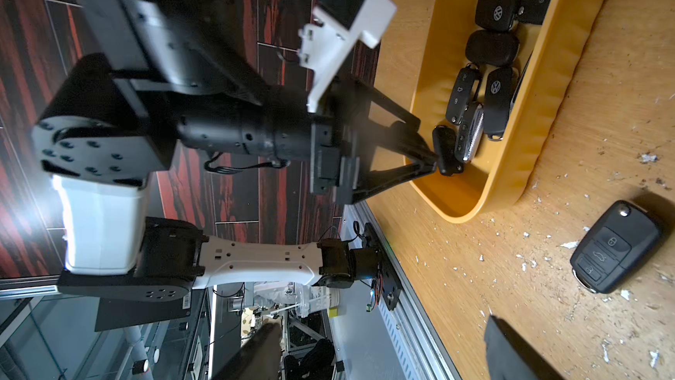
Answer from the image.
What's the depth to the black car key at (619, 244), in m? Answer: The camera is 0.176 metres from the black car key at (619, 244).
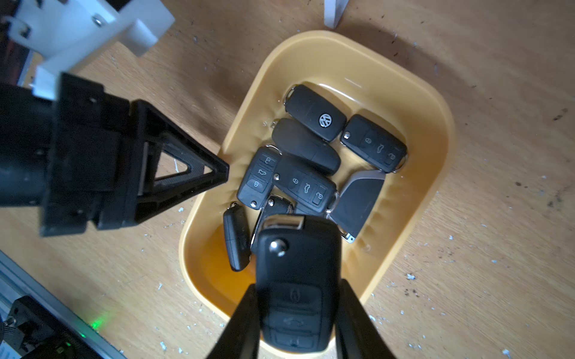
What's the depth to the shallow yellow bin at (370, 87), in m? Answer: The camera is 0.193 metres from the shallow yellow bin at (370, 87).
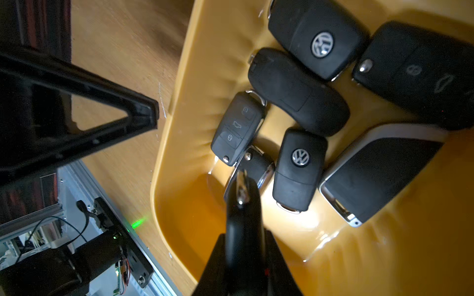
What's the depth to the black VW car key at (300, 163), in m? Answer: The camera is 0.123 metres from the black VW car key at (300, 163).
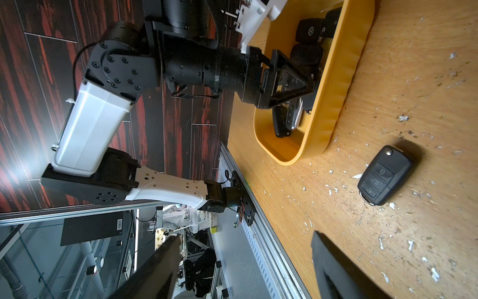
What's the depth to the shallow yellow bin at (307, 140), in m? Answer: The camera is 0.219 metres from the shallow yellow bin at (307, 140).
